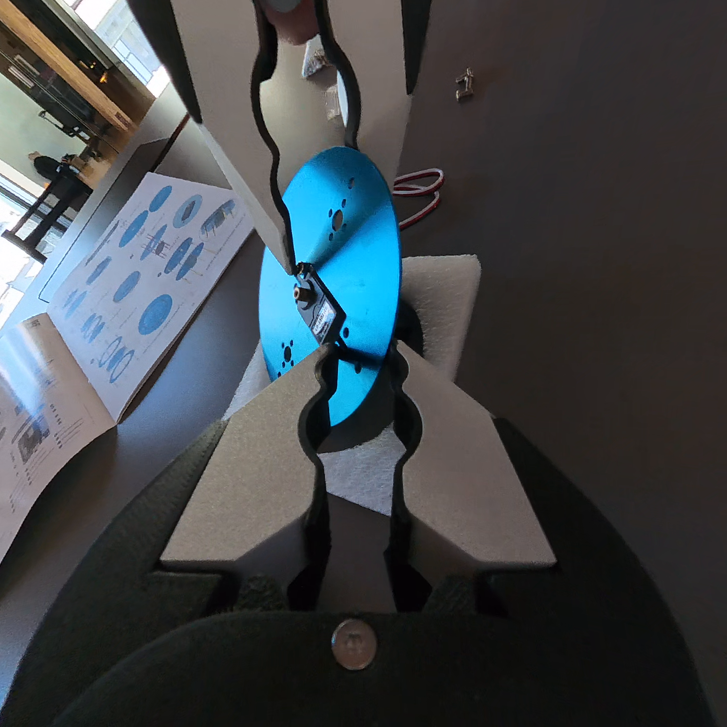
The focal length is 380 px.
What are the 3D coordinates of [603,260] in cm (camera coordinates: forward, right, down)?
(15.5, 9.7, -4.1)

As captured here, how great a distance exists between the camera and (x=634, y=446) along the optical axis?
123mm

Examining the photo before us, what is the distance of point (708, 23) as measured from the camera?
0.18 meters

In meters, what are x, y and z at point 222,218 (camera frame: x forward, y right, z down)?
(0.336, -0.123, -0.124)

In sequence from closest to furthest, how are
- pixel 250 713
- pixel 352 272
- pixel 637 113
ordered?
pixel 250 713 → pixel 352 272 → pixel 637 113

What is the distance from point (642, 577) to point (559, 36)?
0.923 ft

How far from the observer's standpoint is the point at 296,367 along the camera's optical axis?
116 millimetres

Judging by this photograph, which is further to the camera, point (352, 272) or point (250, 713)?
point (352, 272)

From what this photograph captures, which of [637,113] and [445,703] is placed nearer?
[445,703]

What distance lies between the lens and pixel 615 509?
11.8 centimetres

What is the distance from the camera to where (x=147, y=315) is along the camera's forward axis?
1.076 ft

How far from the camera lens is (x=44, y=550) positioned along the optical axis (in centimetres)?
25.8

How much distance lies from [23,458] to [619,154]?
436mm

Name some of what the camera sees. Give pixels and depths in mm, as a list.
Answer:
- dark table (624, 319): 142 mm
- open instruction booklet (134, 280): 371 mm
- blue metal disc (367, 280): 143 mm
- small black servo (320, 307): 163 mm

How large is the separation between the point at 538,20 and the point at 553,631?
0.32m

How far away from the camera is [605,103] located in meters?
0.19

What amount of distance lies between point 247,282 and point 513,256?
0.18 m

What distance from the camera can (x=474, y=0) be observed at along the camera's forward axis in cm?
28.1
